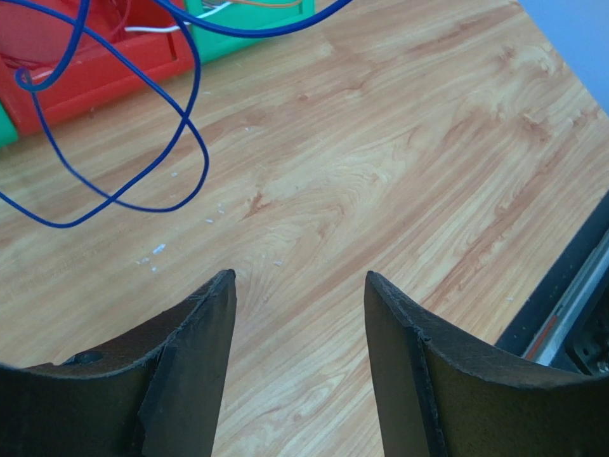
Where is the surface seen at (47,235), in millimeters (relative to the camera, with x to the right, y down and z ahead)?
(-149, 4, 236)

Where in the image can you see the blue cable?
(166, 152)

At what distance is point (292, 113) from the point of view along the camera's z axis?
338mm

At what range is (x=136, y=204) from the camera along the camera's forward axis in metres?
0.263

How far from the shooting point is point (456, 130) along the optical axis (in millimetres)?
413

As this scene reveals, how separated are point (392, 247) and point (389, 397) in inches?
9.09

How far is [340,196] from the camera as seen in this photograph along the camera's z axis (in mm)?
329

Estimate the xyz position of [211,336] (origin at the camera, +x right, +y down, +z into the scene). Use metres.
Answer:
(-0.025, 0.029, 0.111)

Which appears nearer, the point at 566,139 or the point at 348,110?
the point at 348,110

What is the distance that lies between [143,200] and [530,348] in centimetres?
33.7

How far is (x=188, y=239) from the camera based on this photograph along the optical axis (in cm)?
26.9

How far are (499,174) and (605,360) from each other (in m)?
0.196

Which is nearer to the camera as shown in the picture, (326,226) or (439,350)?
(439,350)

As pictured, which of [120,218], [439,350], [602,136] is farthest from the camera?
[602,136]

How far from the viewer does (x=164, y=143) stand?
0.285 meters

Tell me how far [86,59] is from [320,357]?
0.761 feet

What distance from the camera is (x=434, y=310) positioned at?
12.91 inches

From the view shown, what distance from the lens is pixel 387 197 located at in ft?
1.141
